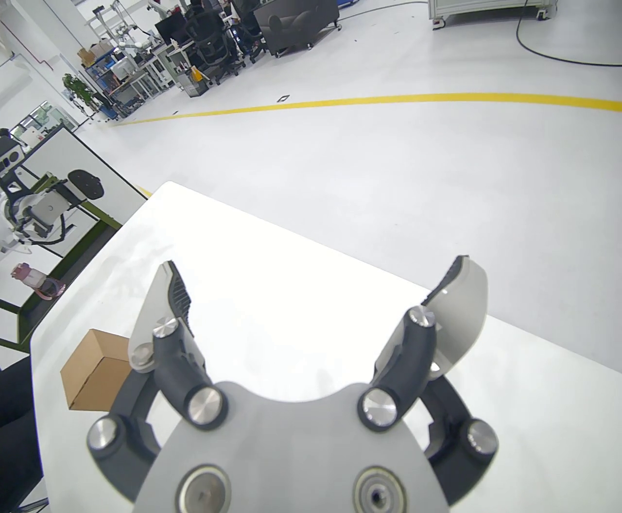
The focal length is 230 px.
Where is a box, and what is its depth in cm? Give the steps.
Position in the image: (94, 366)
Opposite edges: (74, 409), (114, 334)
Apparent size = sqrt((114 - 74)**2 + (409 - 334)**2) = 85 px
Actual size ~ 11.0 cm
Depth = focal length * actual size / apparent size = 230 * 11.0 / 85 = 29.8 cm
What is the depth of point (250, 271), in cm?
38.7
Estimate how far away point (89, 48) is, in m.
3.888
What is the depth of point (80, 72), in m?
4.007
